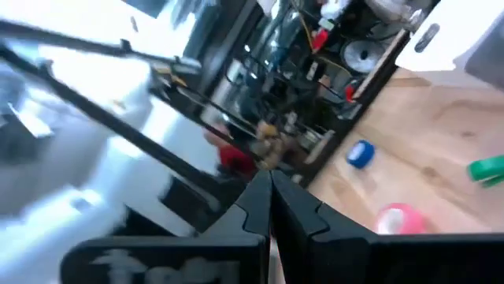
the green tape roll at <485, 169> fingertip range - 28.3 cm
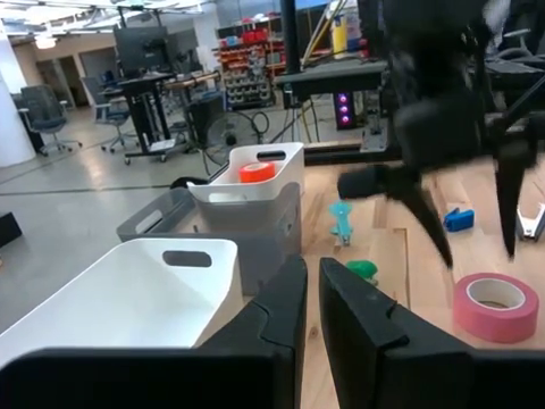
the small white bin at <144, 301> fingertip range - 36.2 cm
